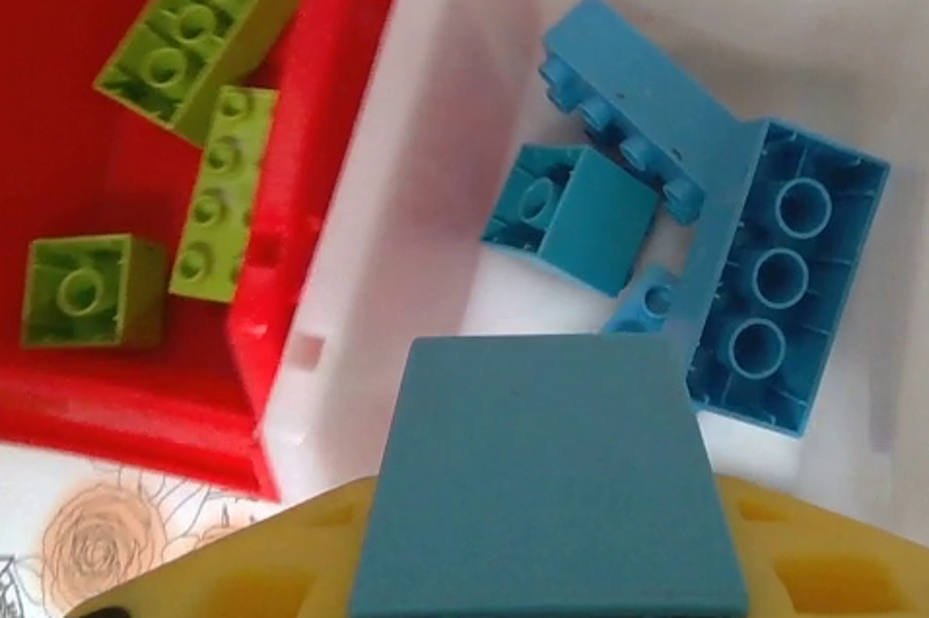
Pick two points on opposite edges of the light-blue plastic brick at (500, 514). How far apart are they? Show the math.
True size ~ 3.1 cm
Edges: (370, 514), (723, 514)
Apparent size = 723 - 370 = 353 px
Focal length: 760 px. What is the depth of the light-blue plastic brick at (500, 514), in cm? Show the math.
Depth = focal length * true size / apparent size = 760 * 3.1 / 353 = 6.7 cm
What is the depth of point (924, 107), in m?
0.152
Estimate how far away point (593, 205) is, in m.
0.196
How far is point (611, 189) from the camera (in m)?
0.198
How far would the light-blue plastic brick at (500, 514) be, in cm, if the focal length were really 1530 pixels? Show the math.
Depth = focal length * true size / apparent size = 1530 * 3.1 / 353 = 13.4 cm
